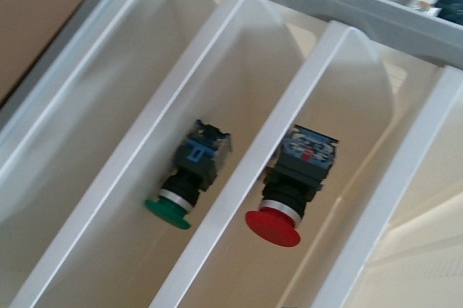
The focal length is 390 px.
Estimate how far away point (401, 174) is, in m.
0.192
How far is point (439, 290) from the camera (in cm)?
26.7
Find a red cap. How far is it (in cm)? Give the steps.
Location: (270, 223)
Opposite edges: (247, 212), (299, 238)
Size in pixels = √((299 - 247)² + (238 - 212)²) = 58 px
Real size ≈ 3.7 cm
Distance = focal length · real size / size in pixels = 390 · 3.7 / 58 = 24.9 cm
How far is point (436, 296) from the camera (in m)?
0.266
